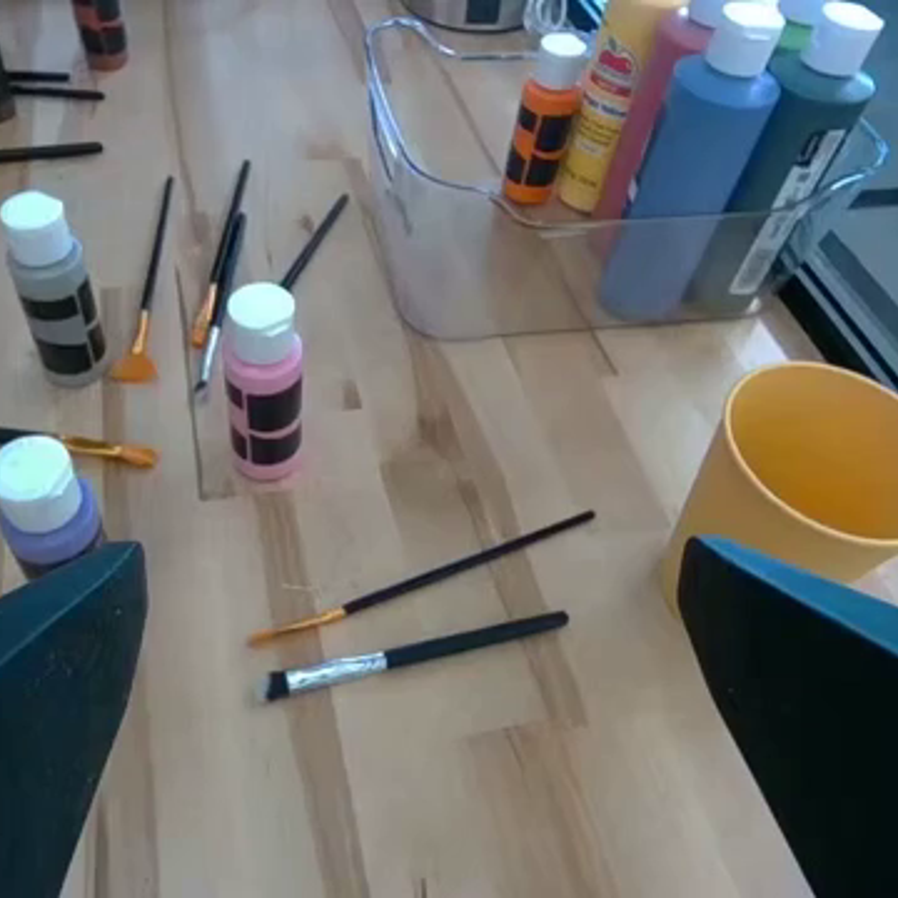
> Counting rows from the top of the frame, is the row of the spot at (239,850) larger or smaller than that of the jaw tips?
Larger.
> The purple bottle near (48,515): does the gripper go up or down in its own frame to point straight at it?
Down.
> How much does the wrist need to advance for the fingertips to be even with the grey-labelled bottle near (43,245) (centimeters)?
Approximately 26.3 centimetres.
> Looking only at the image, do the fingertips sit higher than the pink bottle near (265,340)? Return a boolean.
False.
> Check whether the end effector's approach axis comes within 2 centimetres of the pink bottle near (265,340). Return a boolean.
False
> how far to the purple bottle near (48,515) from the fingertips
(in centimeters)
Approximately 19.5 centimetres.
